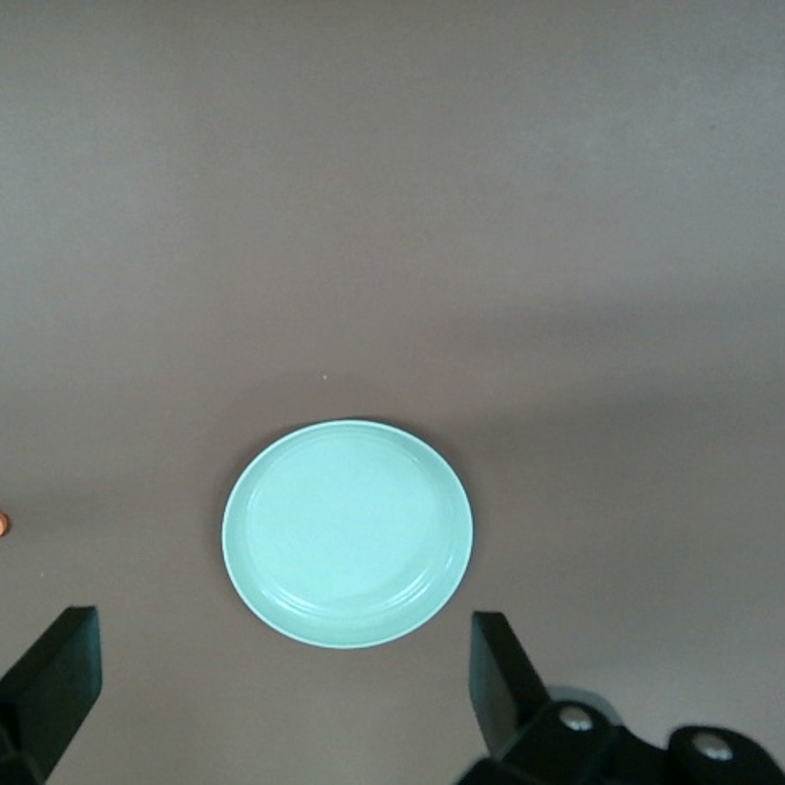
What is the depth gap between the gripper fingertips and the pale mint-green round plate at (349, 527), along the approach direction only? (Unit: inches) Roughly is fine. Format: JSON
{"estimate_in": 14}
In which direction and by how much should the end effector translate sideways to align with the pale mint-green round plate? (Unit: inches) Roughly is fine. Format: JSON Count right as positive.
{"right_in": 1}
